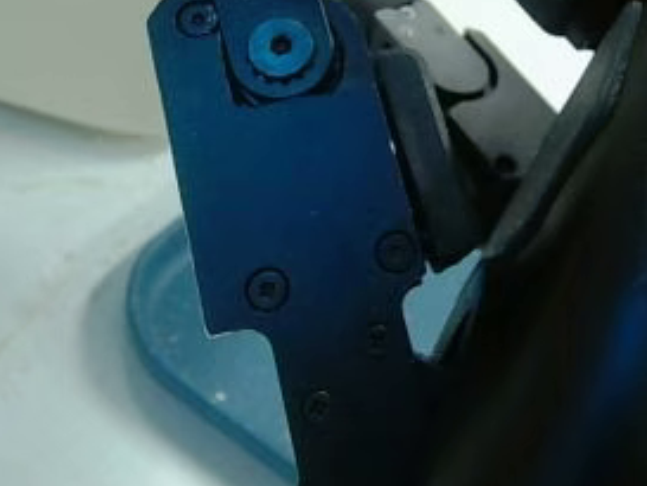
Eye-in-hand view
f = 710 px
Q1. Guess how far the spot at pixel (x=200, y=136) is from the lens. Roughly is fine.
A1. It's 7cm away.

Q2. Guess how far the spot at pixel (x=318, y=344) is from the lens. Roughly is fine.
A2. It's 7cm away.

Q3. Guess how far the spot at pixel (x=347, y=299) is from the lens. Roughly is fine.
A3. It's 7cm away.

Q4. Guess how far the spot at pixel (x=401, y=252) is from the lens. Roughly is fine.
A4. It's 7cm away.

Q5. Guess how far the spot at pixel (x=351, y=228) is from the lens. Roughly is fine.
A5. It's 7cm away.

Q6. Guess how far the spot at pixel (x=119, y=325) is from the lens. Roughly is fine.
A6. It's 21cm away.

